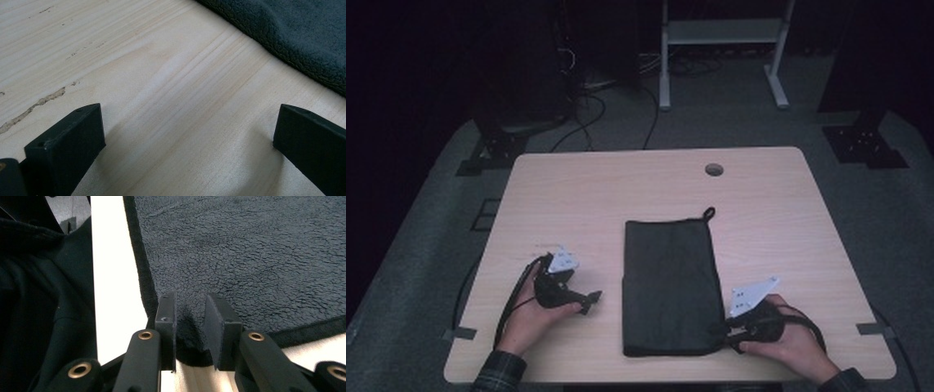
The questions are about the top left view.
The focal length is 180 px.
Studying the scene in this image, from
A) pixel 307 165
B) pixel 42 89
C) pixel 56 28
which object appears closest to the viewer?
pixel 307 165

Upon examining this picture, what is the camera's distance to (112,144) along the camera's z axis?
96mm

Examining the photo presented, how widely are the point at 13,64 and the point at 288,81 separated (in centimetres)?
18.4

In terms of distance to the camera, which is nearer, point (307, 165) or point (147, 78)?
point (307, 165)

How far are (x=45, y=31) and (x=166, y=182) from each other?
5.54 inches

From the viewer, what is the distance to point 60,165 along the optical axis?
0.058 m

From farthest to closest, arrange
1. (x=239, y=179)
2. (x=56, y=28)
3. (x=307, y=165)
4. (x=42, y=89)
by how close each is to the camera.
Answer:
(x=56, y=28) > (x=42, y=89) > (x=239, y=179) > (x=307, y=165)

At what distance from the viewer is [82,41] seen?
0.130 metres

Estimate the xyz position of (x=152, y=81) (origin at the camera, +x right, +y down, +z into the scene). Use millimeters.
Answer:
(-13, -11, 114)

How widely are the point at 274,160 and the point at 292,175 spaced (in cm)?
1.0

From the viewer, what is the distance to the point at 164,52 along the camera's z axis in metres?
0.125

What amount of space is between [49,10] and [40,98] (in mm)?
85

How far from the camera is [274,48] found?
121 millimetres

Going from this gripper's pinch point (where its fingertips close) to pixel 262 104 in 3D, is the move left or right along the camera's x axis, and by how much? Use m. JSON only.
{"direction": "right", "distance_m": 0.044}

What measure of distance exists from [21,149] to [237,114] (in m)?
0.121

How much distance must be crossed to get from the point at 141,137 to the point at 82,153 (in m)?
0.033

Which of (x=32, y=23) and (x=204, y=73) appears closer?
(x=204, y=73)

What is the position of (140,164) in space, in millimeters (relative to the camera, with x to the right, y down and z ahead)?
(-17, 34, 91)

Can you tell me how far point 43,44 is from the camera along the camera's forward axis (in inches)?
5.06

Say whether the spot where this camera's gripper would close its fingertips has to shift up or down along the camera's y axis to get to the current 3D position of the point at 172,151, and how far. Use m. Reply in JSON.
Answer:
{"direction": "down", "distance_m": 0.022}

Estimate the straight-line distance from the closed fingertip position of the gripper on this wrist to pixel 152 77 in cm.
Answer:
3.1

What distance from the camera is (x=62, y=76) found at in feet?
0.379

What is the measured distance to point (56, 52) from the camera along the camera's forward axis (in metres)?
0.125

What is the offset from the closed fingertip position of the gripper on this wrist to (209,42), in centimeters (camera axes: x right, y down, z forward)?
(1.7, -4.7, 1.6)

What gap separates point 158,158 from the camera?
0.303 ft

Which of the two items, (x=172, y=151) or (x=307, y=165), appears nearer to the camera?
(x=307, y=165)

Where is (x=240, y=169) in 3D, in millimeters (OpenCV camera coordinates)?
(35, 37, 90)
